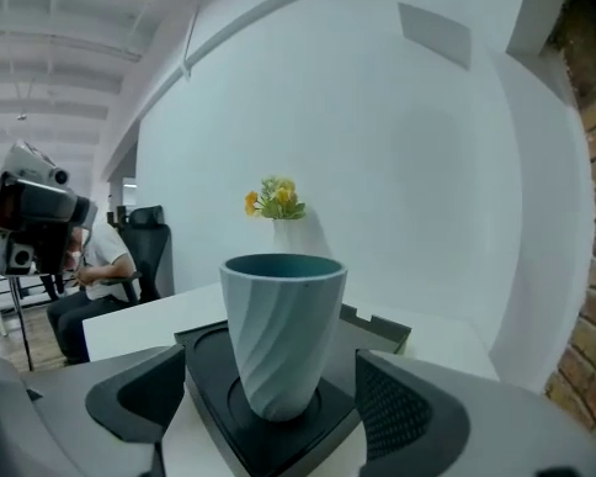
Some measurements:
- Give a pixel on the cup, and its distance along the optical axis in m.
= (282, 317), 0.086 m
